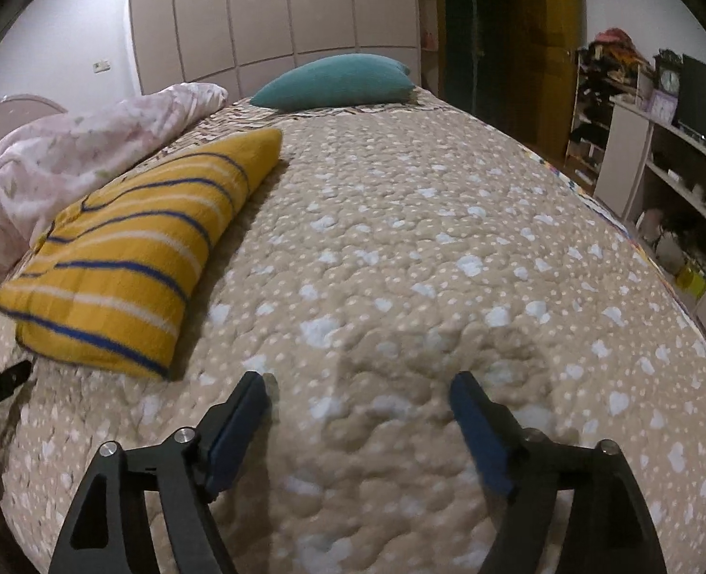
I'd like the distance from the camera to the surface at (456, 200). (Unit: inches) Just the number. 8.5
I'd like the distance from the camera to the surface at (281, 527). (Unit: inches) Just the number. 3.0
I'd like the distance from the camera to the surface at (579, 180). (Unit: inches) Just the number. 58.8
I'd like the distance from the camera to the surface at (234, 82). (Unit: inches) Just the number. 63.0
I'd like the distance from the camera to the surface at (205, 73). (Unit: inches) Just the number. 59.1
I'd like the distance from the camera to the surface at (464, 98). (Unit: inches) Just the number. 89.9
